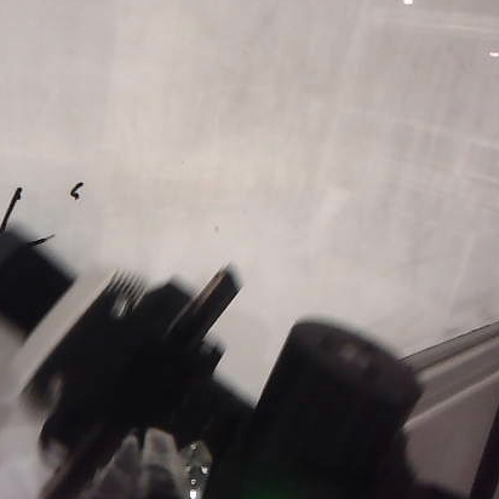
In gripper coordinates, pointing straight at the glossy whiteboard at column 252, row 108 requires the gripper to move down.
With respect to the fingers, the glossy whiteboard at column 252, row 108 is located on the right.
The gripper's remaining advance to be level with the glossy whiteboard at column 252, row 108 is 36.1 centimeters.
